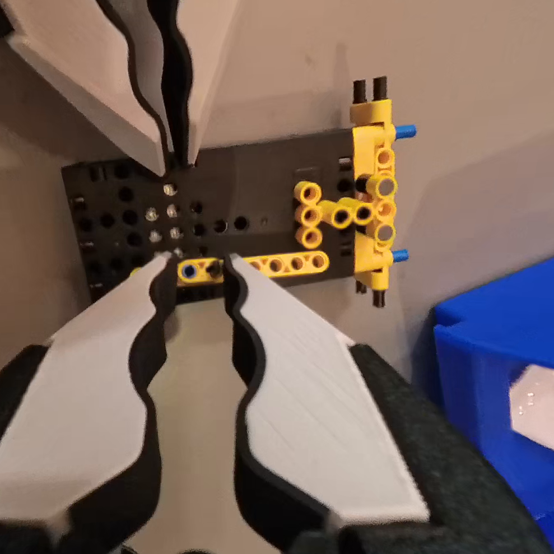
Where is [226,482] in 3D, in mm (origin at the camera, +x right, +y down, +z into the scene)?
(-29, 111, 235)

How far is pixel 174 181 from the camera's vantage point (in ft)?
0.519

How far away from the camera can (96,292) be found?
0.160 m

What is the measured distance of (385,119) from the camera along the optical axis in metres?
0.175

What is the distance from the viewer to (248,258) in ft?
0.549

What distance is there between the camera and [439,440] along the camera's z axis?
7.9 centimetres

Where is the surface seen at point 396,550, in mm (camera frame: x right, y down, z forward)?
(15, 37, 61)

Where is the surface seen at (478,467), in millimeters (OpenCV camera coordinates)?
(30, 30, 75)

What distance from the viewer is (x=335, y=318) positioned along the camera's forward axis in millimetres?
230

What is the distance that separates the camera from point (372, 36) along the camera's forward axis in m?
0.198

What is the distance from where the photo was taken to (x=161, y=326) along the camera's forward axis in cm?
10.1

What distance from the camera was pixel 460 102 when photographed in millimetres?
221
